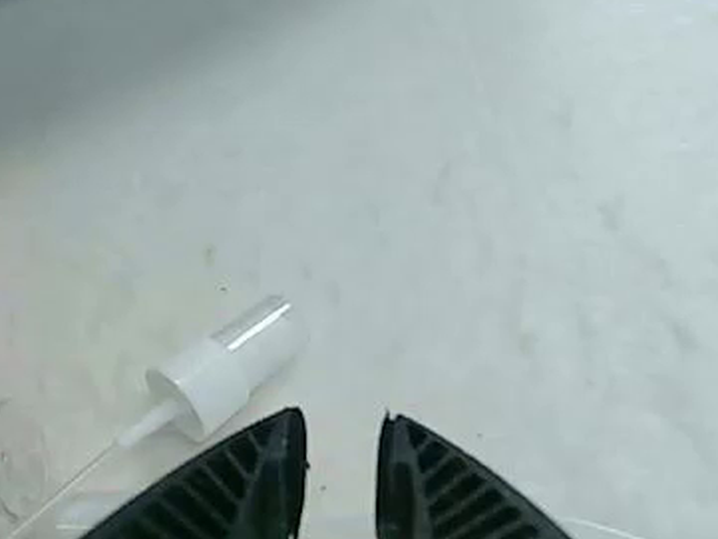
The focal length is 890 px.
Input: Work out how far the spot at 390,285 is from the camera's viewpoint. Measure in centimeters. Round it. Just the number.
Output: 27
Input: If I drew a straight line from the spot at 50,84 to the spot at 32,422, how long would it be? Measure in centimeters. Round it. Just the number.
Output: 18
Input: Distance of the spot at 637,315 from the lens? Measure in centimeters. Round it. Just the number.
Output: 24
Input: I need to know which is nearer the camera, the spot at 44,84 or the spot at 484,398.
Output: spot at 484,398
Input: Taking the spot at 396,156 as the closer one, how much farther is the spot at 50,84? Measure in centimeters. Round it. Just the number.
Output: 8
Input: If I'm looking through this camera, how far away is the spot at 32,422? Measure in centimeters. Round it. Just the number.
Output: 26
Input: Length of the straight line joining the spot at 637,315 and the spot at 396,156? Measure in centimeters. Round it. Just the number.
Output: 10
